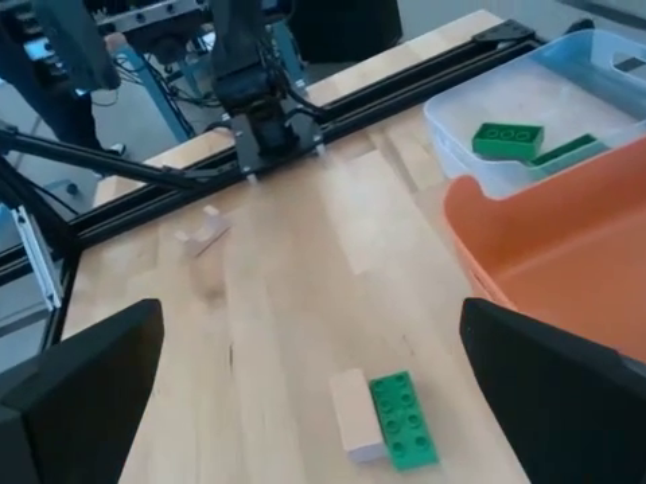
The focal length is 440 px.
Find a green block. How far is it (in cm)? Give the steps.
Pixel: (409, 444)
Edges: (381, 428), (421, 415)
Apparent span = √((421 - 381)² + (428 - 415)²) = 42 px
Actual span ≈ 3.0 cm
Depth = focal length × actual span / apparent span = 440 × 3.0 / 42 = 31.4 cm
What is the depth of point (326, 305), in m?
0.43
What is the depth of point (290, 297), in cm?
45.5
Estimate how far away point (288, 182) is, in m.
0.59
